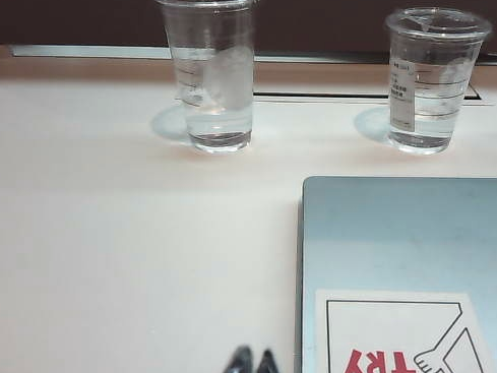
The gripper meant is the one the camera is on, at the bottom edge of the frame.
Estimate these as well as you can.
The separation between the fingertips and the coffee cup at pixel 434,77 measures 0.369 metres.
Measured from the camera, the laptop at pixel 456,240 is 0.320 metres away.
In the photo, the laptop at pixel 456,240 is found to the right of the gripper.
